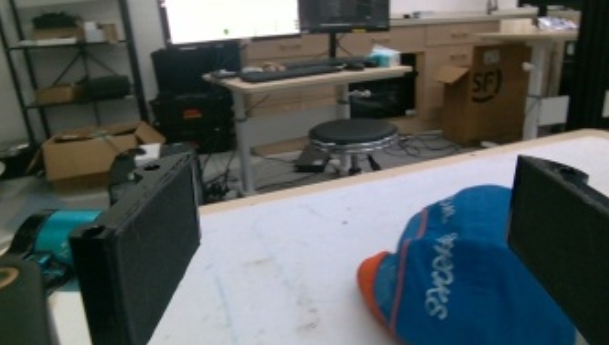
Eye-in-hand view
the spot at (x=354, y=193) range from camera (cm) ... 50
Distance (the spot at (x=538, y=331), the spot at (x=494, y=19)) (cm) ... 319
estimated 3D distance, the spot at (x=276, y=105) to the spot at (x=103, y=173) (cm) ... 111
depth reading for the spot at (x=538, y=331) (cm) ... 20
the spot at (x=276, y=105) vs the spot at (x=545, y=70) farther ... spot at (x=276, y=105)
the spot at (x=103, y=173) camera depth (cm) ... 232
